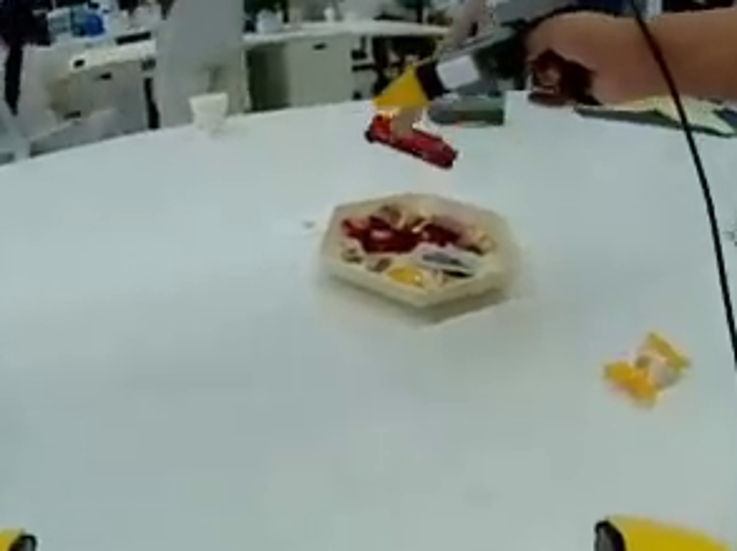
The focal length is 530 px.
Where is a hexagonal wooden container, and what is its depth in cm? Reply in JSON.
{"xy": [496, 272], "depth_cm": 49.5}
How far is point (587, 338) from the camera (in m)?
0.427
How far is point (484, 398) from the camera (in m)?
0.377
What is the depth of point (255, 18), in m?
3.010
